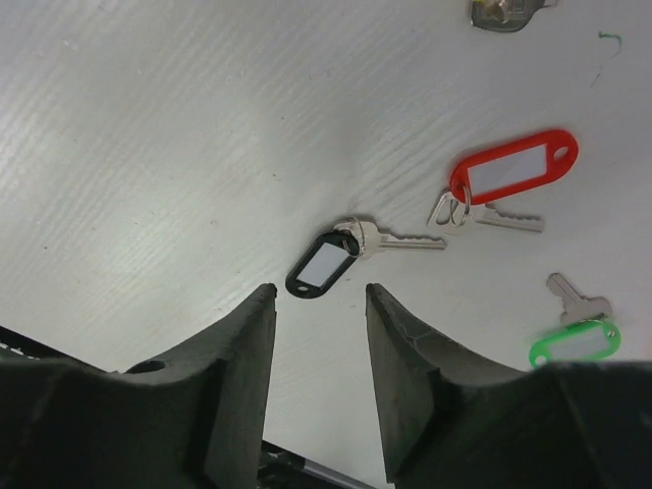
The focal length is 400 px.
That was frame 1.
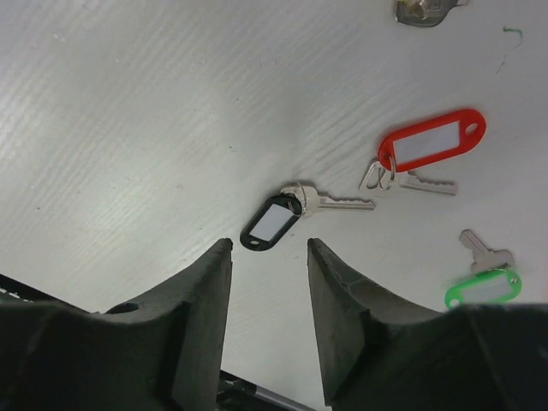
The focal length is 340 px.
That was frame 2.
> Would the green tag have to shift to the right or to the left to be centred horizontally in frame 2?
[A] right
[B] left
B
